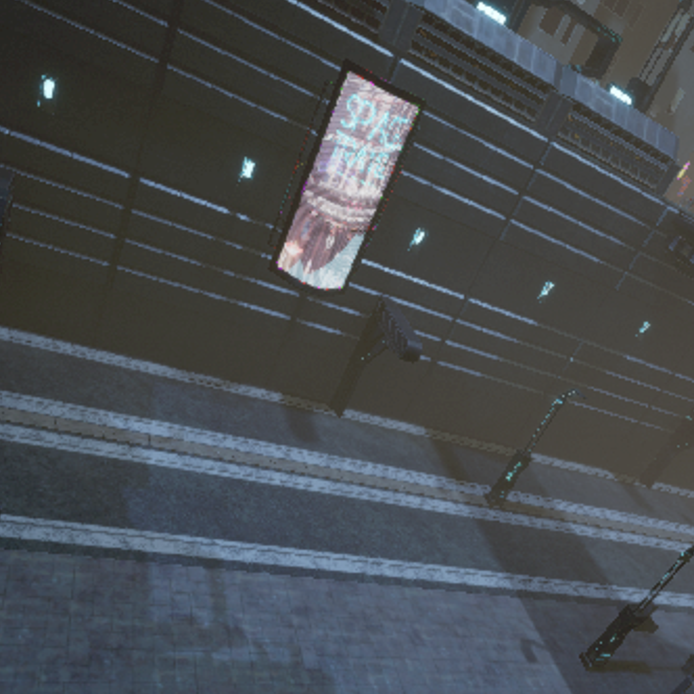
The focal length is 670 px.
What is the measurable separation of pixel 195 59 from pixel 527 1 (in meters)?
11.5

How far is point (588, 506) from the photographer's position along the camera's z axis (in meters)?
28.0

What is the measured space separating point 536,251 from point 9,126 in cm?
1713

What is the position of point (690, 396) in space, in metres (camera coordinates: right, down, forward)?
(16.86, 2.45, 31.25)

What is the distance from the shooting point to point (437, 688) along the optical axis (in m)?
15.5

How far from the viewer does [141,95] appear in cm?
2063

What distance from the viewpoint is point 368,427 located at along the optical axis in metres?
26.4

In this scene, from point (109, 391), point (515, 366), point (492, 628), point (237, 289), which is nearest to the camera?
point (492, 628)

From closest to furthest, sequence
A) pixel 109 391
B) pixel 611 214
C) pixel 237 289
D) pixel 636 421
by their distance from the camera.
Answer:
pixel 109 391 < pixel 237 289 < pixel 611 214 < pixel 636 421

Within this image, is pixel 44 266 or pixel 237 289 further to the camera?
pixel 237 289

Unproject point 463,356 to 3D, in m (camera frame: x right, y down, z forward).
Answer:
(4.78, 0.52, 27.02)

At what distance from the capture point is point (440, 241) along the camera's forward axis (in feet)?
81.0

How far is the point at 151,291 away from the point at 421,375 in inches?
414

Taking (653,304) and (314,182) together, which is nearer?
(314,182)

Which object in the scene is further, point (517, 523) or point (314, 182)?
point (517, 523)

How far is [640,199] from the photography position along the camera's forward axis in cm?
2545

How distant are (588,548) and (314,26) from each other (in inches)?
789

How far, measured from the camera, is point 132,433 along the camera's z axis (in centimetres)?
2019

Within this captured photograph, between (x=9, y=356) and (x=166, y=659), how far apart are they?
11612 mm

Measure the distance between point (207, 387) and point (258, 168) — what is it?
7508mm

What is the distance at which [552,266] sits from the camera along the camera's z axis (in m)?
26.2

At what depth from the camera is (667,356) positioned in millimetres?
29908

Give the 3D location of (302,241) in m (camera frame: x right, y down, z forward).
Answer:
(-1.36, -3.28, 23.34)
